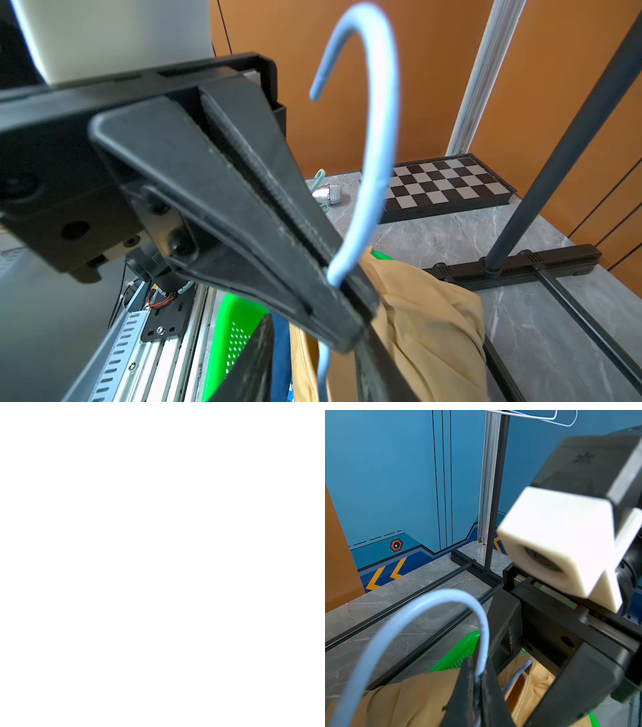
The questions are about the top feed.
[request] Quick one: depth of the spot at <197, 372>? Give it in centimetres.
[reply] Approximately 34.4 cm
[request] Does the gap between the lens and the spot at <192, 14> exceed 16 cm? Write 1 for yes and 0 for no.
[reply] 0
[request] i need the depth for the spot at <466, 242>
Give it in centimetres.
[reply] Approximately 46.0 cm
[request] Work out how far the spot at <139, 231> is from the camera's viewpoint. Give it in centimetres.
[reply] Approximately 9.3 cm
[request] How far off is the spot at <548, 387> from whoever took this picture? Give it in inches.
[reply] Approximately 11.5 in
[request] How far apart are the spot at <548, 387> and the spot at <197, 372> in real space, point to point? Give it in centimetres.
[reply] Approximately 48.7 cm
